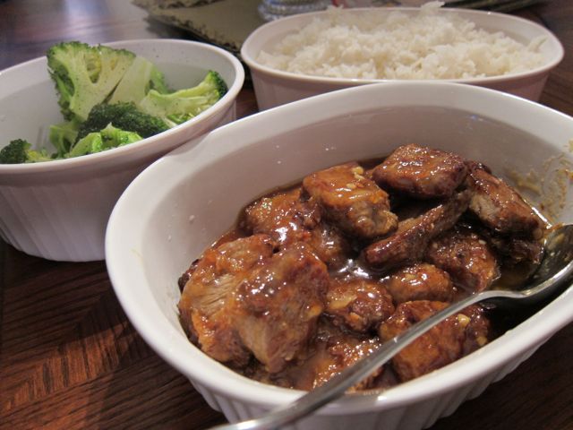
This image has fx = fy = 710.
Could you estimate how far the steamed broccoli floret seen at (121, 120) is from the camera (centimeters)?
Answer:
41.3 centimeters.
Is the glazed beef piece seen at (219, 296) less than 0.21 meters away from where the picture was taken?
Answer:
No.
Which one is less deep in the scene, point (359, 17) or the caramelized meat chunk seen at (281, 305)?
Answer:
The caramelized meat chunk seen at (281, 305).
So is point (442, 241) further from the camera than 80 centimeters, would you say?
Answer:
No.
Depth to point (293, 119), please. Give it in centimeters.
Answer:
37.9 centimeters.
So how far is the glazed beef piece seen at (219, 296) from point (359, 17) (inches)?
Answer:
13.9 inches.
